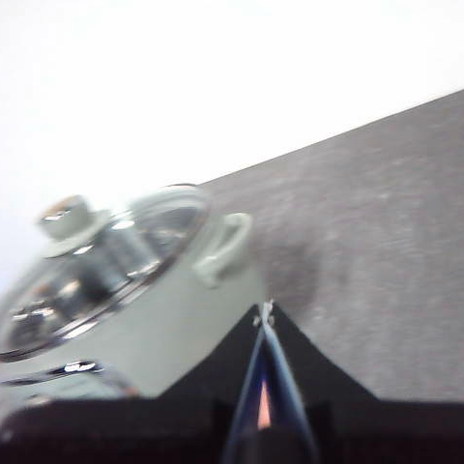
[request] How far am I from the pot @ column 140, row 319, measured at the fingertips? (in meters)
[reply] I estimate 0.204 metres.
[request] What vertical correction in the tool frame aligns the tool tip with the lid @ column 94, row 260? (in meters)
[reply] It's 0.099 metres down in the gripper's frame.
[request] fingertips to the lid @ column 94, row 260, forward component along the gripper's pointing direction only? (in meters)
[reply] 0.251 metres more.
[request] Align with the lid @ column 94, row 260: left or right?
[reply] Left, no doubt.
